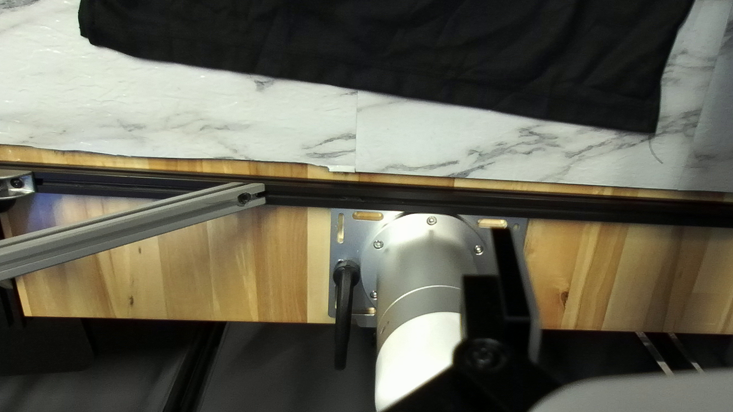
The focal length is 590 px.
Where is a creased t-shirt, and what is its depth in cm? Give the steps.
Pixel: (514, 24)
Edge pixels: (83, 33), (675, 33)
Size in pixels = 675 − 83 = 592 px
Actual size ≈ 47.0 cm
Depth = focal length × actual size ÷ size in pixels = 590 × 47.0 ÷ 592 = 46.8 cm
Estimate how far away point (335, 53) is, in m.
0.473
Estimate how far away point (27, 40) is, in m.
0.451
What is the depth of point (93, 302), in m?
0.567
